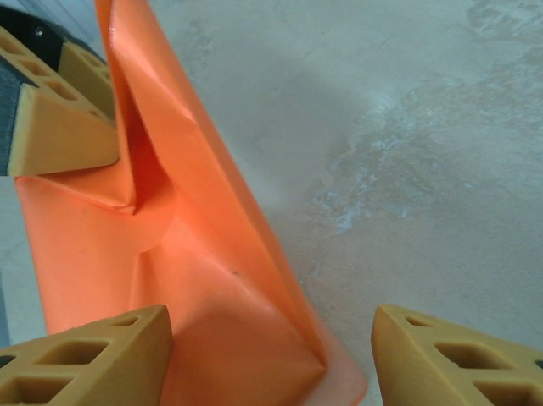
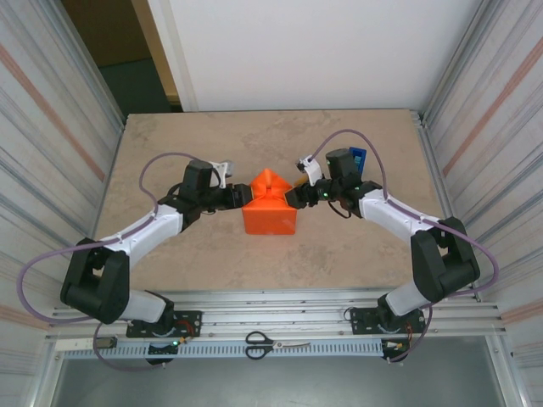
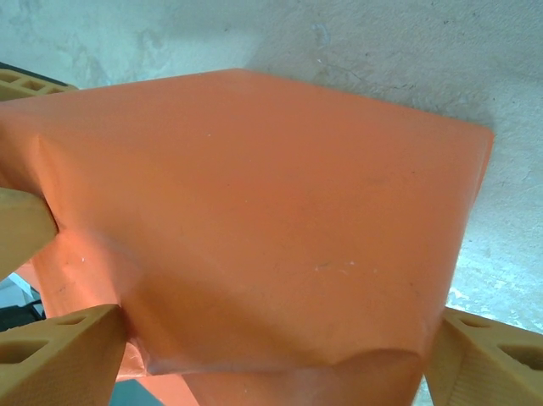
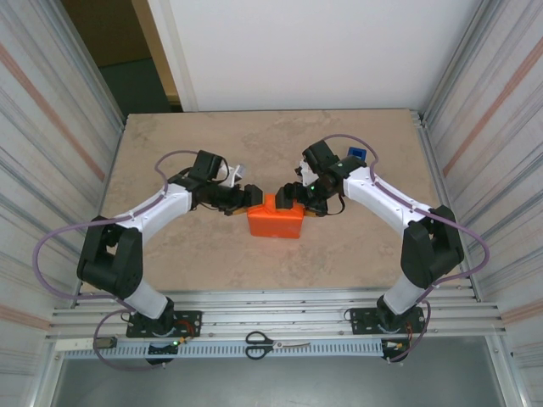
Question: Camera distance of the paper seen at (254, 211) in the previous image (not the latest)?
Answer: Around 8.3 cm

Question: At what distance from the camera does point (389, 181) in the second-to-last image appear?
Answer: Around 9.6 cm

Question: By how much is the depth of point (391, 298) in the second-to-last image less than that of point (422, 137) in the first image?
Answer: 19.7 cm

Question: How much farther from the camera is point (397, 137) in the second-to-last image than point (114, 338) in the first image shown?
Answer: 5.5 cm

